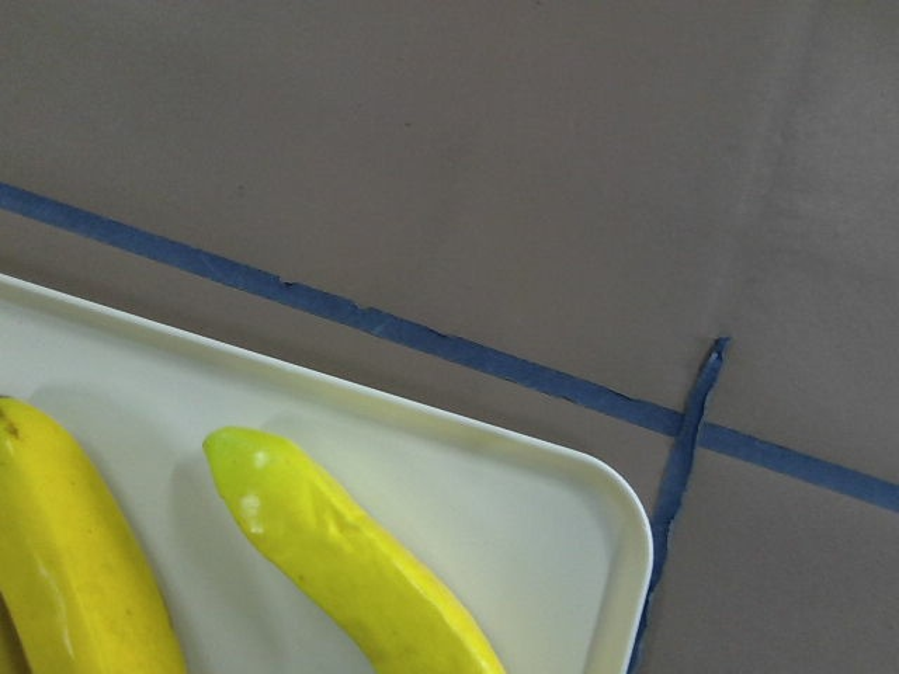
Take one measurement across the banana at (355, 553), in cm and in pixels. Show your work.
Actual span: about 3.2 cm
Endpoints: (310, 598), (382, 528)
Apparent span = sqrt((382 - 310)^2 + (598 - 528)^2) = 100 px
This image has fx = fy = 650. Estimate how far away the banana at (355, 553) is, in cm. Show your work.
Depth = focal length * actual span / apparent span = 650 * 3.2 / 100 = 20.8 cm
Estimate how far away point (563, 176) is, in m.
0.264
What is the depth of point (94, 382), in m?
0.243
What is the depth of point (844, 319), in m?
0.257
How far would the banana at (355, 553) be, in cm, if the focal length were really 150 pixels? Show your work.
Depth = focal length * actual span / apparent span = 150 * 3.2 / 100 = 4.8 cm
